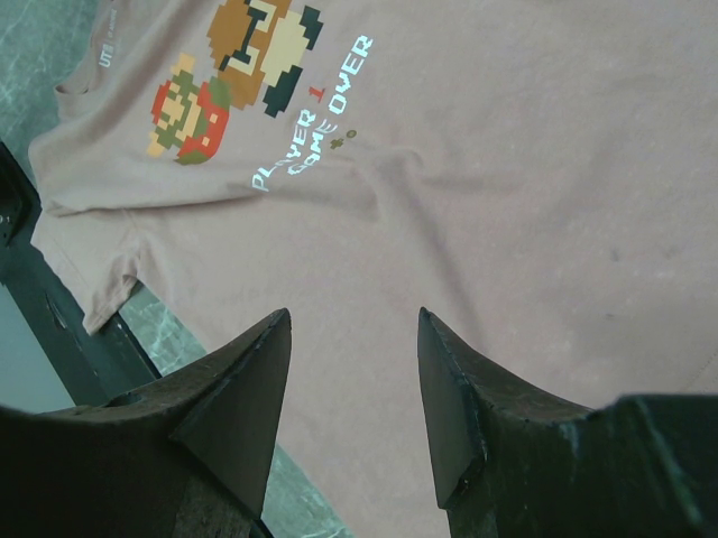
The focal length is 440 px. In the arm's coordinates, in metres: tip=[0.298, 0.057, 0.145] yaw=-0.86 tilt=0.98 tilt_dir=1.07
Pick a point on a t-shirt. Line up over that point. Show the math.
T-shirt: pixel (495, 165)
Where the gripper would land: (465, 300)
Error right in the picture ≈ 0.019 m
Error up in the picture ≈ 0.080 m
Picture right, in the arm's axes = (cos(yaw), sin(yaw)) = (cos(-0.86), sin(-0.86)) = (0.652, -0.758)
Picture up, in the arm's axes = (-sin(yaw), cos(yaw)) = (0.758, 0.652)
Move = error right * picture right + error up * picture up = 0.019 * (0.652, -0.758) + 0.080 * (0.758, 0.652) = (0.073, 0.038) m
Target = tip + move = (0.298, 0.057) + (0.073, 0.038) = (0.371, 0.095) m
Length of the move = sqrt(0.073^2 + 0.038^2) = 0.082 m
Lined up before moving (within 0.02 m)? 0.082 >= 0.02, so no
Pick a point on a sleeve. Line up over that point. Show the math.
Sleeve: pixel (91, 249)
Where the gripper would land: (465, 300)
Error right in the picture ≈ -0.388 m
Error up in the picture ≈ 0.043 m
Picture right, in the arm's axes = (cos(yaw), sin(yaw)) = (cos(-0.86), sin(-0.86)) = (0.652, -0.758)
Picture up, in the arm's axes = (-sin(yaw), cos(yaw)) = (0.758, 0.652)
Move = error right * picture right + error up * picture up = -0.388 * (0.652, -0.758) + 0.043 * (0.758, 0.652) = (-0.220, 0.322) m
Target = tip + move = (0.298, 0.057) + (-0.220, 0.322) = (0.078, 0.379) m
Length of the move = sqrt((-0.220)^2 + 0.322^2) = 0.390 m
Lined up before moving (within 0.02 m)? 0.390 >= 0.02, so no
